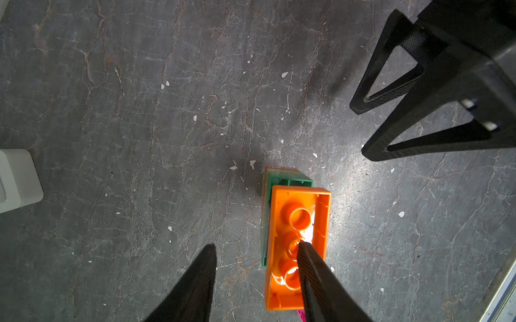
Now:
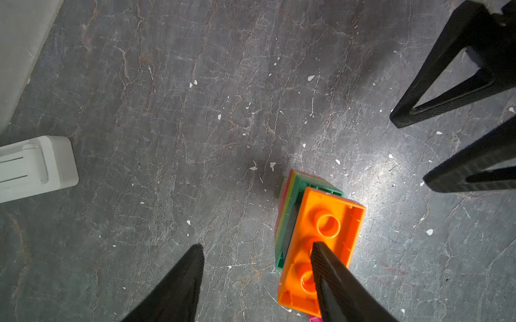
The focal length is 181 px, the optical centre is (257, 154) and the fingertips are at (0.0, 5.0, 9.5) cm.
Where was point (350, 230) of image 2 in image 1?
[322, 217]
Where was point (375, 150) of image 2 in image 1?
[349, 142]
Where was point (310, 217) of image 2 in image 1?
[282, 213]
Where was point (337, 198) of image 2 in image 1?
[305, 190]
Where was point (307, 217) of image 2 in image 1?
[280, 213]
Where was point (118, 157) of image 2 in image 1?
[87, 167]
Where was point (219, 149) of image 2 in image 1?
[197, 151]
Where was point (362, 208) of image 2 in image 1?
[328, 194]
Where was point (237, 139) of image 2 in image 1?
[215, 140]
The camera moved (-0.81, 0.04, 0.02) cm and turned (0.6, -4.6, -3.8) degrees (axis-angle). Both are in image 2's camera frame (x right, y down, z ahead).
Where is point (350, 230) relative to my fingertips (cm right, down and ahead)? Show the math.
In image 1: (322, 217)
Lens distortion: small
Without the rotation = (322, 217) rotated by (-0.6, 4.6, 3.8) degrees = (335, 226)
Disparity in x = 335 - 350 = -15 px
Pixels from centre = 335 - 257 = 78 px
Depth = (focal length · move right - pixels from centre · move ahead) / disparity = (181 · (-0.81) - 78 · 0.02) / (-15) = (-146.61 - 1.56) / (-15) = -148.17 / (-15) = 9.9 cm
Right of the camera ≈ 5.1 cm
Down from the camera ≈ 3.9 cm
Offset = (right, down, depth) - fingertips = (5.1, 3.9, 9.9) - (0.0, 5.0, 9.5) = (5.1, -1.1, 0.4) cm
Is that point where the fingertips would close? no
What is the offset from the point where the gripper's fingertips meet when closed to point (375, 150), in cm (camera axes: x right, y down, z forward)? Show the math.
In image 1: (349, 142)
Lens distortion: small
Without the rotation = (349, 142) rotated by (-0.6, 4.6, 3.8) degrees = (369, 150)
Disparity in x = 369 - 375 = -6 px, too small to triangulate
Depth ≈ 21.9 cm
Right of the camera = (x - centre x) · depth / focal length = (375 - 257) · 21.9 / 181 = 14.3 cm
Down from the camera = (y - centre y) · depth / focal length = (150 - 154) · 21.9 / 181 = -0.5 cm
Offset = (right, down, depth) - fingertips = (14.3, -0.5, 21.9) - (0.0, 5.0, 9.5) = (14.3, -5.5, 12.4) cm
Is that point where the fingertips would close? no
